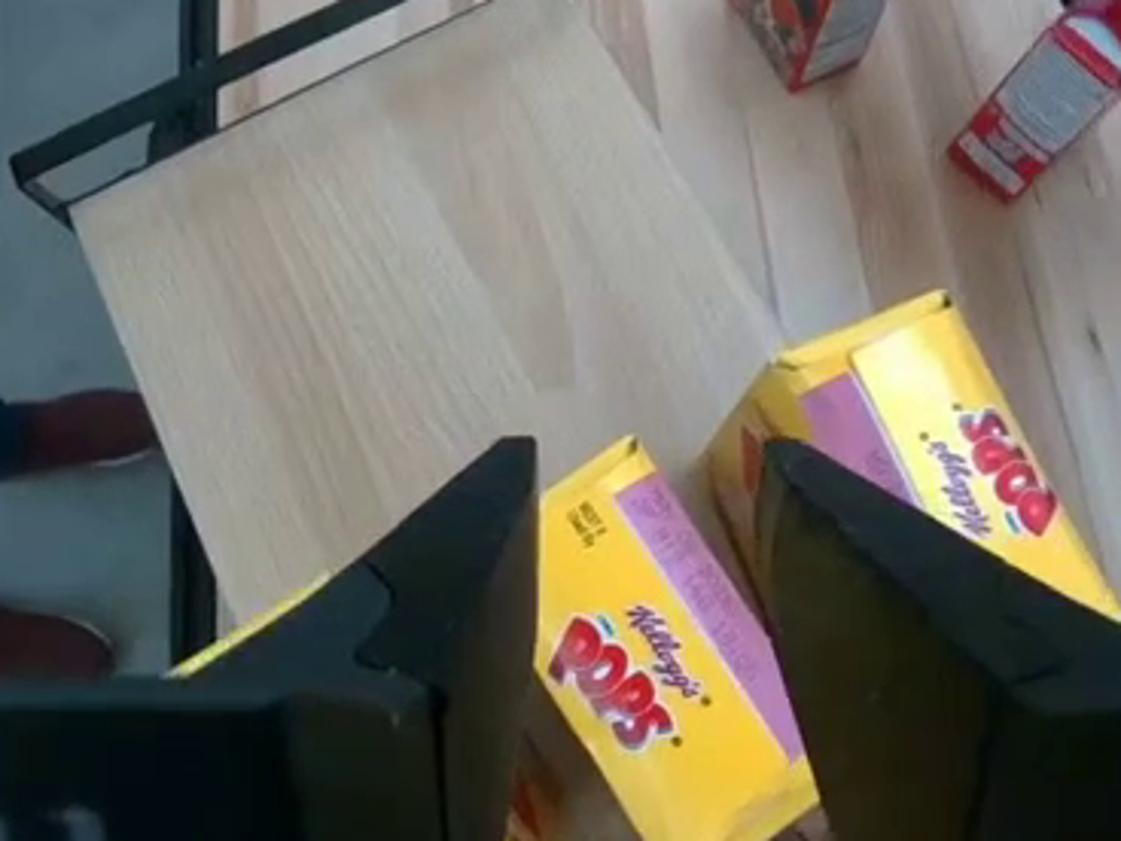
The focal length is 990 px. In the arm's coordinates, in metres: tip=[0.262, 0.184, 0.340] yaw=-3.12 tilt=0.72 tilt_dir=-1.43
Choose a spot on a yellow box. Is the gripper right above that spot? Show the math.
Yellow box: pixel (638, 659)
Spot straight below the gripper: (657, 558)
Offset right in the picture ≈ -0.004 m
Offset up in the picture ≈ -0.017 m
Picture right, in the arm's axes = (cos(yaw), sin(yaw)) = (cos(-3.12), sin(-3.12)) = (-1.000, -0.022)
Picture up, in the arm's axes = (-sin(yaw), cos(yaw)) = (0.022, -1.000)
Move = offset right × picture right + offset up × picture up = -0.004 × (-1.000, -0.022) + (-0.017) × (0.022, -1.000) = (0.004, 0.017) m
Goal = tip + move = (0.262, 0.184) + (0.004, 0.017) = (0.266, 0.201) m
Length of the move = √(0.004² + 0.017²) = 0.017 m
Lined up (within 0.02 m)? 0.017 < 0.02, so yes
